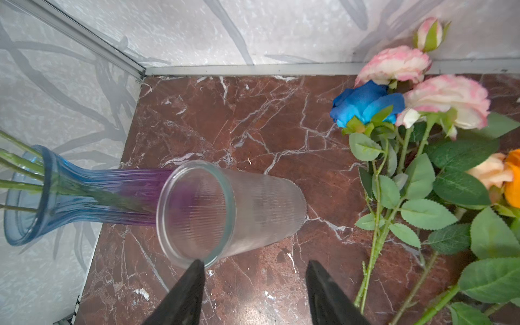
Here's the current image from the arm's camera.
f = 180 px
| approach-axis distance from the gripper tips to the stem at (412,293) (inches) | 2.3 |
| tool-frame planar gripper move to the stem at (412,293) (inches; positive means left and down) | -7.2, 5.0 |
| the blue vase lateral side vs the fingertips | left |
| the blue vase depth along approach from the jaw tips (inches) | 5.5 |
